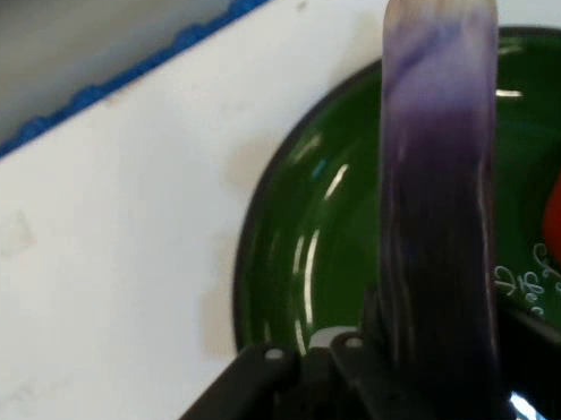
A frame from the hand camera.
> Where along the depth axis is point [550, 315], counting from the camera? Answer in centimeters. No need to be exact.
29 centimetres
> Where along the depth axis is the long purple eggplant at [439, 189], counting from the camera? Answer in centimeters. No need to be exact.
14 centimetres
> Where along the depth axis is point [280, 281], counting from the camera? Answer in centimeters. No need to be exact.
29 centimetres
> Where along the depth axis is point [503, 270], counting from the camera? Answer in centimeters. No need to be exact.
29 centimetres
> Where along the depth axis is point [39, 405], counting from the camera? Answer in centimeters. No need to be exact.
32 centimetres
> Where along the depth axis is point [40, 8], counting from the camera? Answer in centimeters. No need to be exact.
32 centimetres
